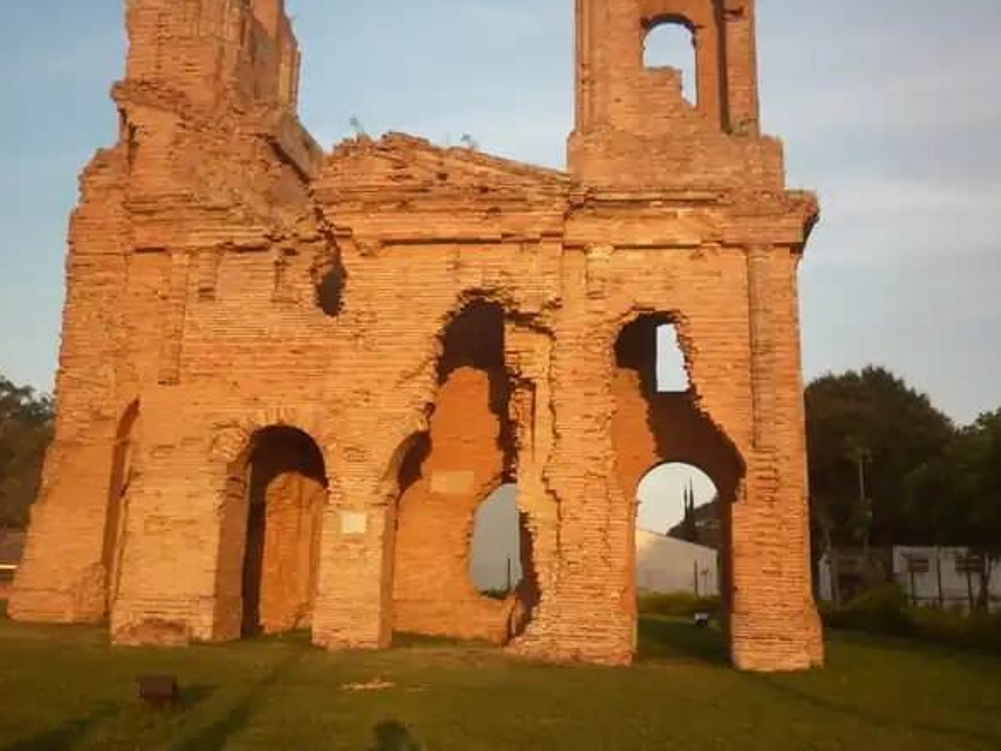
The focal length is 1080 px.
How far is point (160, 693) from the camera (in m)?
8.812
